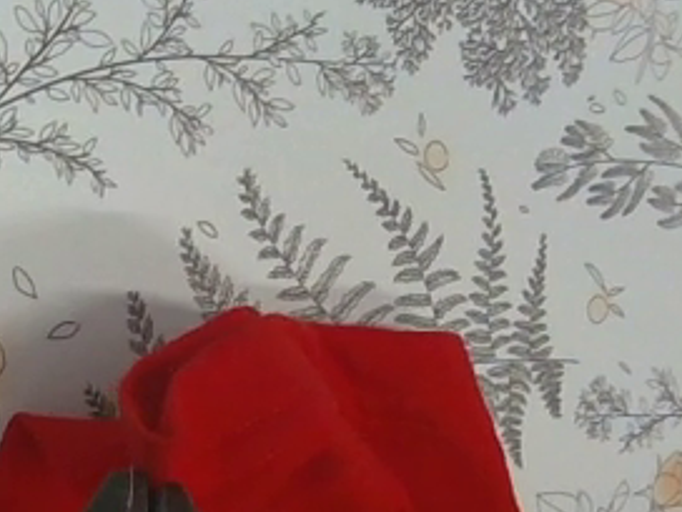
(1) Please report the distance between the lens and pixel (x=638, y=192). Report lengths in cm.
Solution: 30.0 cm
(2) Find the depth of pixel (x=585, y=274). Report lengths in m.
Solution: 0.285 m
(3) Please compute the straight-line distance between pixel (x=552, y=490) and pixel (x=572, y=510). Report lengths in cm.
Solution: 1.1 cm
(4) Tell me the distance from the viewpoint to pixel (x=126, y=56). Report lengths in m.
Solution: 0.195 m
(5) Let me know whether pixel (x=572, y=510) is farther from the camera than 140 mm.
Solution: yes
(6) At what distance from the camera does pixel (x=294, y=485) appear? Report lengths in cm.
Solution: 19.6 cm
